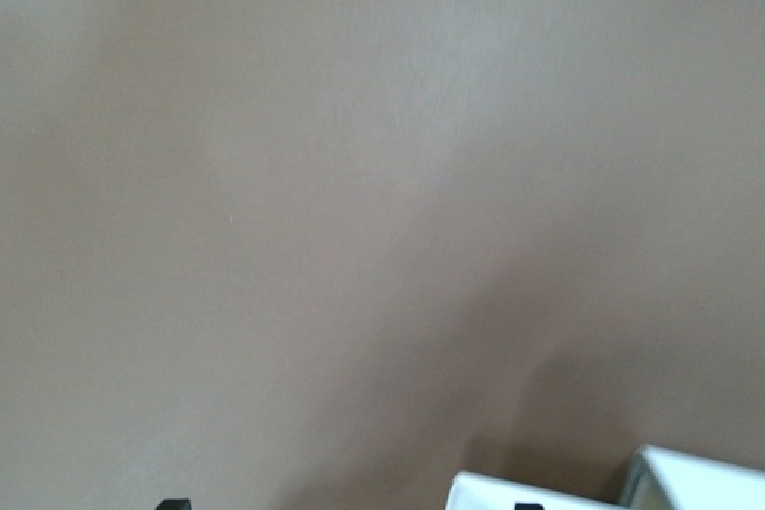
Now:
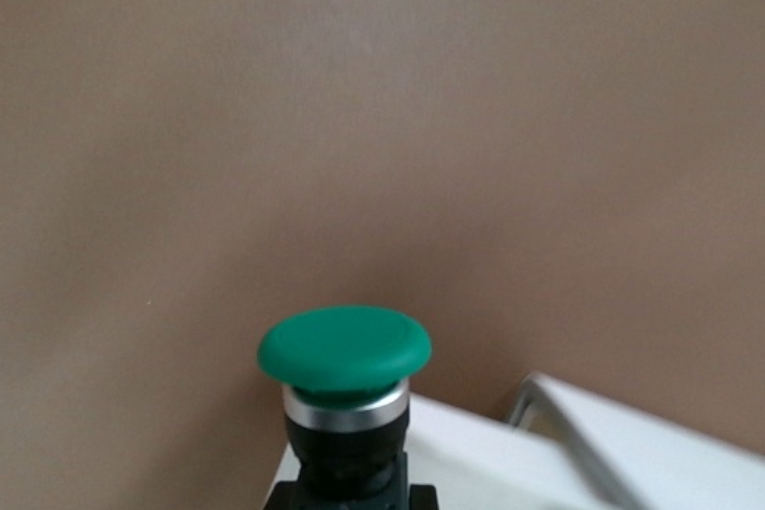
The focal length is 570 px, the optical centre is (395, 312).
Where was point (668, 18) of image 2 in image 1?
[721, 133]
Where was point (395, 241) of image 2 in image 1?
[508, 352]
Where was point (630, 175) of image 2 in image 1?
[710, 268]
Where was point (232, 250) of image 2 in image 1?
[382, 375]
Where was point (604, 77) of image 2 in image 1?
[669, 193]
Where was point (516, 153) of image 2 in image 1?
[599, 268]
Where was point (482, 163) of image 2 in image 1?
[571, 281]
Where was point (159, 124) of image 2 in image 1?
[317, 294]
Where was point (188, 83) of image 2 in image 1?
[334, 262]
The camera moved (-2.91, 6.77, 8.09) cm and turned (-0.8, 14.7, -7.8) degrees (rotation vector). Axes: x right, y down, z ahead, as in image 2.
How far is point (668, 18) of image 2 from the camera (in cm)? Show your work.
In image 1: (721, 133)
Lens distortion: small
Corrected for the turn = (721, 133) rotated by (0.8, -14.7, 7.8) degrees = (568, 176)
Shift in y = 176 − 18 = 158 px
Pixels from centre = 176 − 312 = -136 px
Depth = (focal length × move down − pixels from centre × move ahead) / shift = (570 × 6.77 − (-136) × 8.09) / 158 = (3858.9 − (-1100.24)) / 158 = 4959.14 / 158 = 31.4 cm
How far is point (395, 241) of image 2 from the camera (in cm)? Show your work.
In image 1: (508, 352)
Lens distortion: small
Corrected for the turn = (508, 352) rotated by (0.8, -14.7, 7.8) degrees = (355, 348)
Shift in y = 348 − 241 = 107 px
Pixels from centre = 348 − 312 = 36 px
Depth = (focal length × move down − pixels from centre × move ahead) / shift = (570 × 6.77 − 36 × 8.09) / 107 = (3858.9 − 291.24) / 107 = 3567.66 / 107 = 33.3 cm
